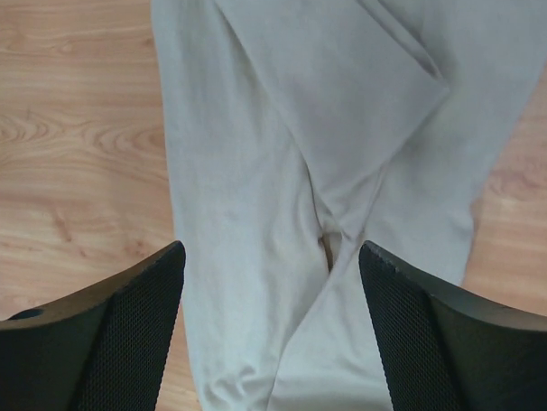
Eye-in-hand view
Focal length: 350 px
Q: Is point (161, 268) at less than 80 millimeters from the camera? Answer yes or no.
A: No.
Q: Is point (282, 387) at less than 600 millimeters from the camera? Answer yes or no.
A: Yes.
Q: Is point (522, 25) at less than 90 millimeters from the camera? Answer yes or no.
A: No.
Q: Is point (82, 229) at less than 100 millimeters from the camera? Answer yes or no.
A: No.
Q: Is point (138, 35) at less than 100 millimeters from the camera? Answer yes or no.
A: No.
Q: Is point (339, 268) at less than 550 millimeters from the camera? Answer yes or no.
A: Yes.
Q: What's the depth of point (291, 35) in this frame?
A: 199 millimeters.
